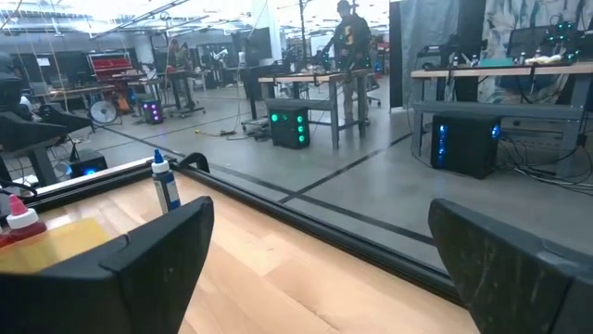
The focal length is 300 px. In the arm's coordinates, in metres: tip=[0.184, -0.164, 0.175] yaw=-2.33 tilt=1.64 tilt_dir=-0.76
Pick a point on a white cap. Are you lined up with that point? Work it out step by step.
White cap: at (23, 221)
Spot straight below the gripper: below the image
Error right in the image ≈ -0.366 m
Error up in the image ≈ 0.237 m
Image right, in the arm's axes = (cos(yaw), sin(yaw)) = (cos(-2.33), sin(-2.33)) = (-0.688, -0.725)
Image up, in the arm's axes = (-sin(yaw), cos(yaw)) = (0.725, -0.688)
Move = error right × image right + error up × image up = -0.366 × (-0.688, -0.725) + 0.237 × (0.725, -0.688) = (0.424, 0.102) m
New position = tip + move = (0.184, -0.164) + (0.424, 0.102) = (0.608, -0.062) m
Length of the move = √(0.424² + 0.102²) = 0.436 m
Lined up (within 0.02 m)? 0.436 ≥ 0.02, so no
